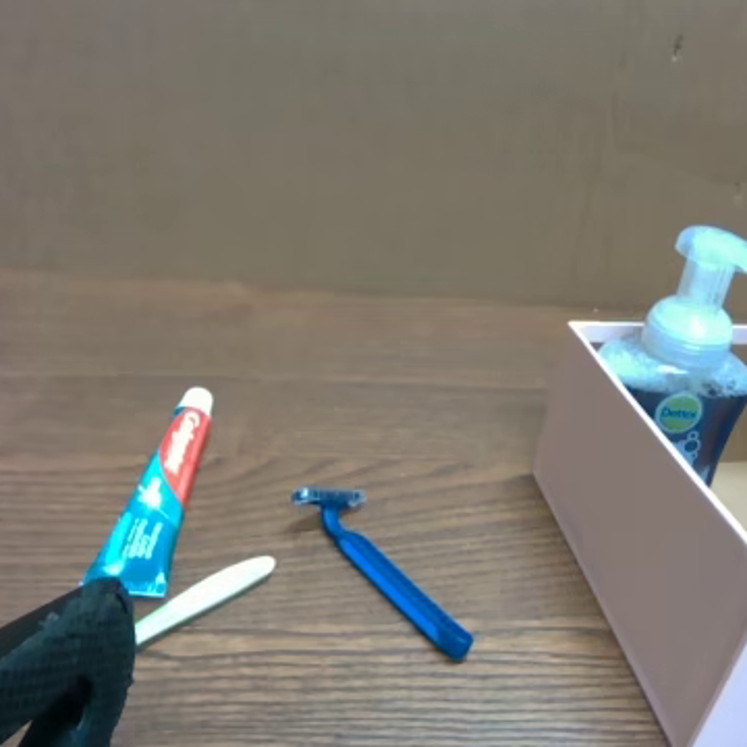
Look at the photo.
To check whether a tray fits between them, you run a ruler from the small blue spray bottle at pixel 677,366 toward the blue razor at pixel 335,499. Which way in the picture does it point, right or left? left
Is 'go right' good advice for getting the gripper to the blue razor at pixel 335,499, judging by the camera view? no
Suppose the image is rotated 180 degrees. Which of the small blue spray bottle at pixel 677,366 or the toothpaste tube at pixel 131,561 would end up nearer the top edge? the toothpaste tube
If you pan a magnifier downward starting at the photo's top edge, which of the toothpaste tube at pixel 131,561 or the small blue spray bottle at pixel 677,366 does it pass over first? the small blue spray bottle
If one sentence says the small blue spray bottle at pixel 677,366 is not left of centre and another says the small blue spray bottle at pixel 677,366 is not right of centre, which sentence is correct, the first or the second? the first
